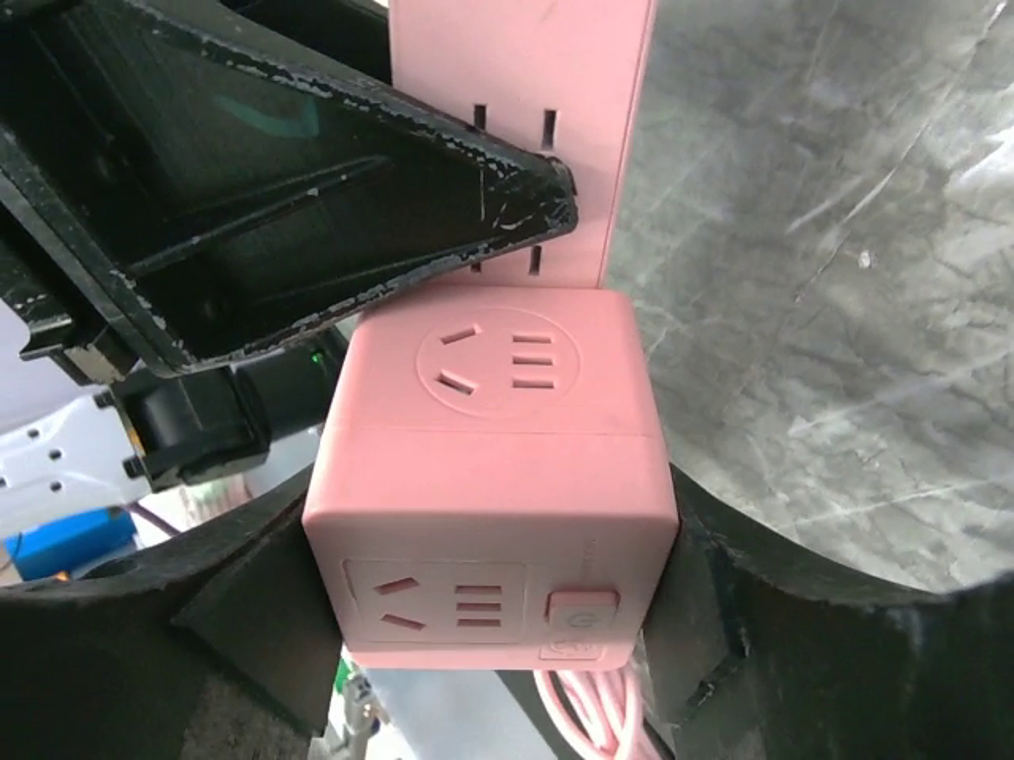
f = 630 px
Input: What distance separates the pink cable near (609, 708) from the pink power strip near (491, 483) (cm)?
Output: 24.3 centimeters.
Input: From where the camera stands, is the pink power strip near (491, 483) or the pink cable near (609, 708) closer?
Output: The pink power strip.
